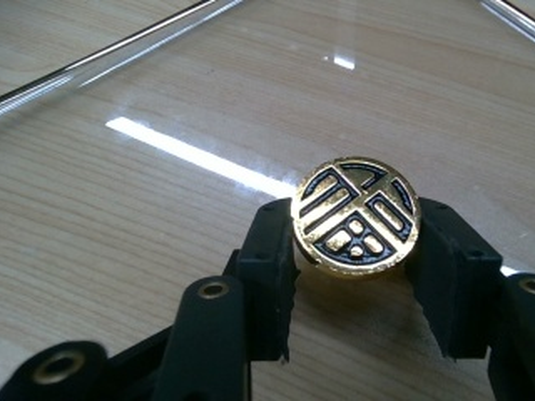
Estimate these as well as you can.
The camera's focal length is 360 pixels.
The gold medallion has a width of 0.03 m.
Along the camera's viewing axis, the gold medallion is 0.09 m out.
